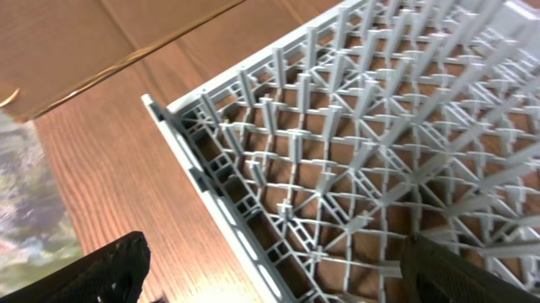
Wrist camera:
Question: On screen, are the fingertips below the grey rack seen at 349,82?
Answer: yes

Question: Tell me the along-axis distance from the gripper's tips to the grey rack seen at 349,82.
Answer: 0.322m

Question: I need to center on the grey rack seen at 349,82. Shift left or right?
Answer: right

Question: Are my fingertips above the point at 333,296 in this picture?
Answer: yes

